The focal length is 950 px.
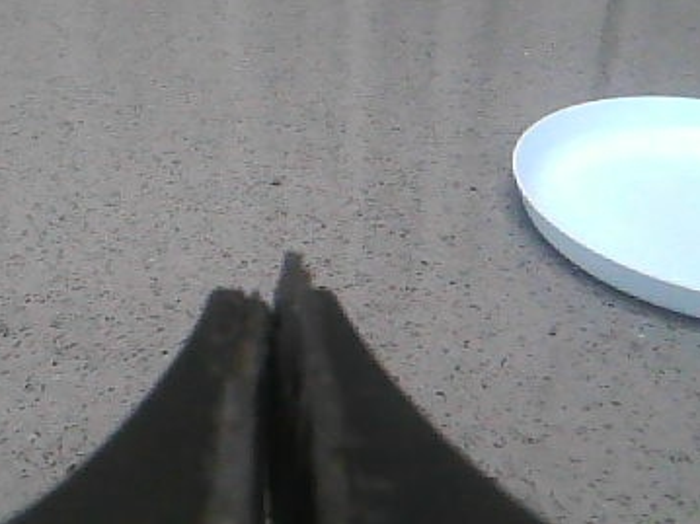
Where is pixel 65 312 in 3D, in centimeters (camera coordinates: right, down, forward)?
(-11.4, 2.1, 38.4)

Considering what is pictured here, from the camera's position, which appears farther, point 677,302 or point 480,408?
point 677,302

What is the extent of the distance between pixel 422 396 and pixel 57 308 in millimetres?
150

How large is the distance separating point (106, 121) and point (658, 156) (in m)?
0.297

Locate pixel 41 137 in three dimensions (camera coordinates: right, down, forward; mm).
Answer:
(-168, -67, 508)

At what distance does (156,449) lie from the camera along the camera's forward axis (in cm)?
8.2

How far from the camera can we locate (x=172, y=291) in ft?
1.307

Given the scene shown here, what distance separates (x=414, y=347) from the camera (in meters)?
0.376

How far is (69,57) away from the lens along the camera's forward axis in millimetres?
602

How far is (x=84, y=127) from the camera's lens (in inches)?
20.40

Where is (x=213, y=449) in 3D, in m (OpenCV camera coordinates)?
(-0.011, 0.015, 0.082)

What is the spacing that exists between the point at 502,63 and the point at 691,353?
0.924 ft

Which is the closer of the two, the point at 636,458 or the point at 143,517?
the point at 143,517

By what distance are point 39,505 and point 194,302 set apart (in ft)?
1.061

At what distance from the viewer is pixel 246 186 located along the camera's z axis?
47.2 cm

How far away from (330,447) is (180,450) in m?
0.013

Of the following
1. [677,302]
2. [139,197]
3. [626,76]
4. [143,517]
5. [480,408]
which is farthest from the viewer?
[626,76]

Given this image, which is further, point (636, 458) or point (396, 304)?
point (396, 304)

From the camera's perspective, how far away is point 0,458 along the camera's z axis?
0.320 metres

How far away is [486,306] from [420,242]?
51 mm

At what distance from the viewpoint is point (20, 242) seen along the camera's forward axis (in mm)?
424

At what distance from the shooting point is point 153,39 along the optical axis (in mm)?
631

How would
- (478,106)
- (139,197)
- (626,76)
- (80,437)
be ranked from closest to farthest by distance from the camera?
(80,437), (139,197), (478,106), (626,76)
